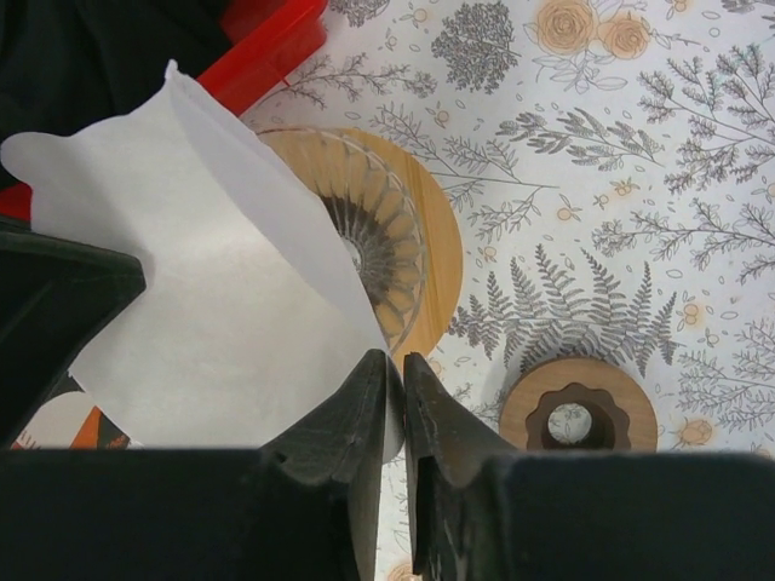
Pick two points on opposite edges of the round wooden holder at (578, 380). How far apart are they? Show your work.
True span ~ 9.2 cm
Edge pixels: (504, 403), (651, 405)
Apparent span = sqrt((651 - 504)**2 + (405 - 403)**2) = 147 px
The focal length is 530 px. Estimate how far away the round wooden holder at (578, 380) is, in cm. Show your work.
Depth = focal length * true span / apparent span = 530 * 9.2 / 147 = 33.2 cm
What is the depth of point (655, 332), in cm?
35.3
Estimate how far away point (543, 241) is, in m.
0.360
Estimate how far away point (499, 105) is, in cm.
35.9
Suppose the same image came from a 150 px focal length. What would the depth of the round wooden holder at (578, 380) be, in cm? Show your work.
Depth = focal length * true span / apparent span = 150 * 9.2 / 147 = 9.4 cm
